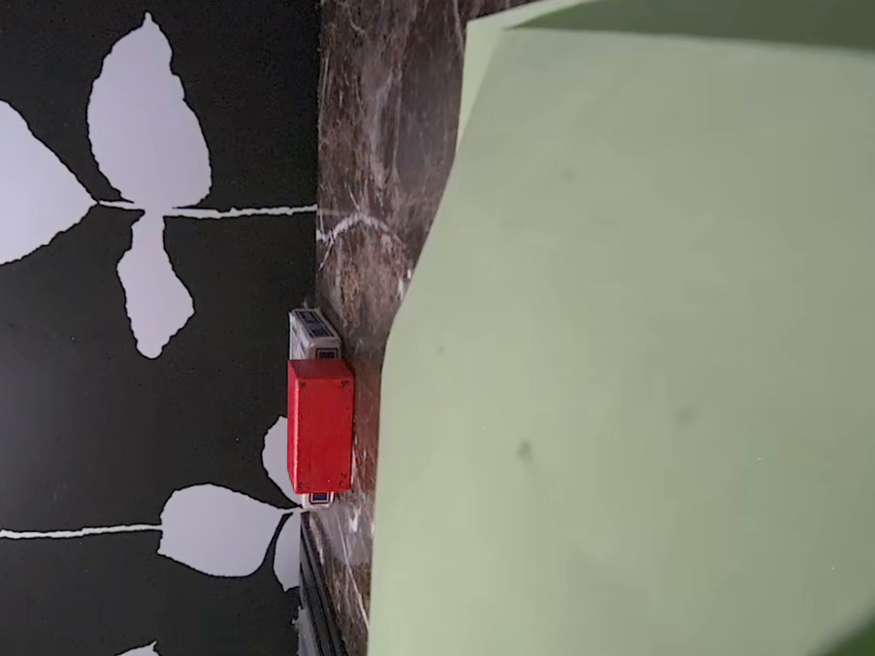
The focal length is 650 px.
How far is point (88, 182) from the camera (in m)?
0.413
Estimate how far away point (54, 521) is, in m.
0.470
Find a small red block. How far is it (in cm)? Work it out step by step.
Pixel: (316, 377)
Endpoints: (321, 359), (321, 493)
Apparent size = 493 - 359 = 134 px
Real size ≈ 6.2 cm
Depth = focal length · real size / apparent size = 650 · 6.2 / 134 = 30.1 cm
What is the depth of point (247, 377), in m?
0.470
